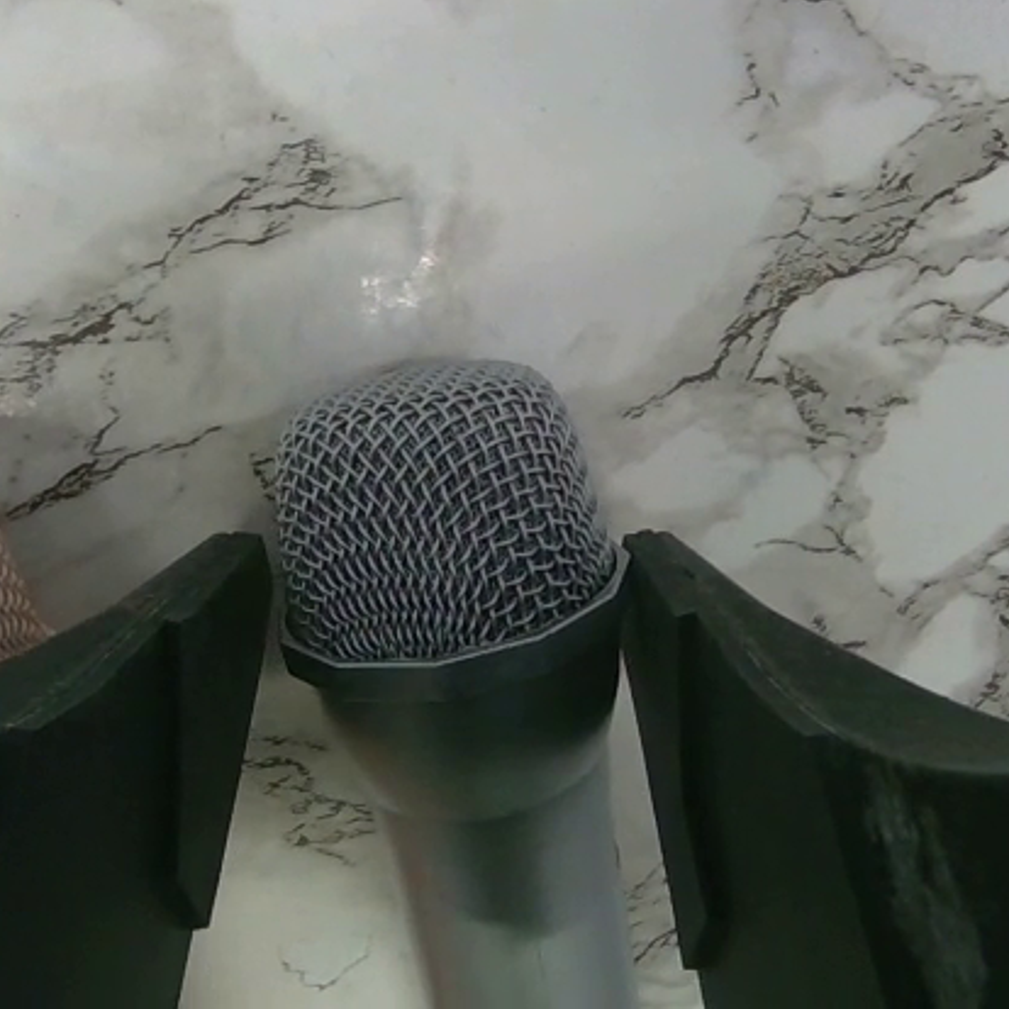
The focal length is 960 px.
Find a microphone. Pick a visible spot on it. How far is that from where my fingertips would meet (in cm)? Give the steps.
Where the fingertips would meet: pixel (442, 556), depth ≈ 14.9 cm
Microphone: pixel (452, 559), depth ≈ 11.4 cm
Forward = object depth - fingertip depth = 11.4 - 14.9 = -3.5 cm
Right of the fingertips ≈ 0.3 cm
Down from the fingertips ≈ -0.4 cm
Straight-line distance = sqrt(forward^2 + right^2 + down^2) = sqrt((-3.5)^2 + 0.3^2 + (-0.4)^2) = 3.5 cm
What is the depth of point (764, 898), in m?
0.076
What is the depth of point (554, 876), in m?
0.131
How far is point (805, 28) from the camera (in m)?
0.164
